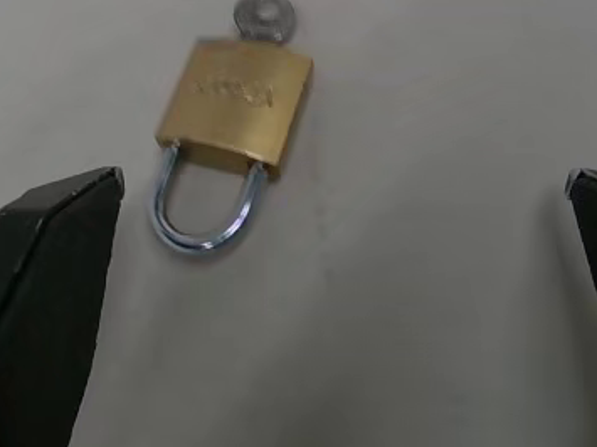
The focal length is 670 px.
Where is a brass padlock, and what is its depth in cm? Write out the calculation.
Position in the image: (237, 101)
Opposite edges: (170, 103), (288, 142)
Apparent size = √((288 - 170)² + (142 - 103)²) = 124 px
Real size ≈ 2.3 cm
Depth = focal length · real size / apparent size = 670 · 2.3 / 124 = 12.4 cm
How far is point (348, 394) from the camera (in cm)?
9.8
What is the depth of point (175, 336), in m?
0.103
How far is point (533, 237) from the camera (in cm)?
10.7
